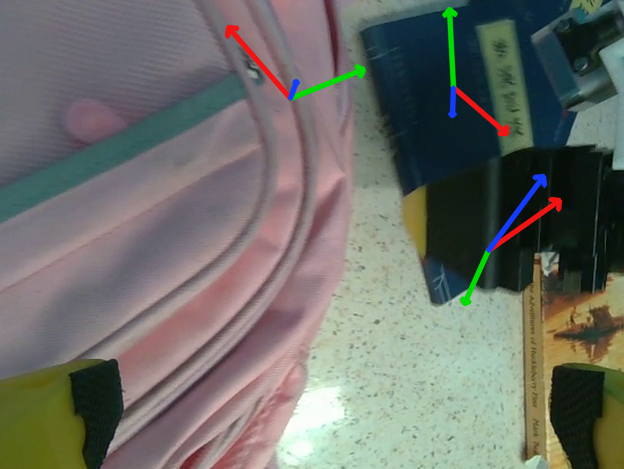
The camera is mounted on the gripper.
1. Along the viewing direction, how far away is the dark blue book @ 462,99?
0.297 meters
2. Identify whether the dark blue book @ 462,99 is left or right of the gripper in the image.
right
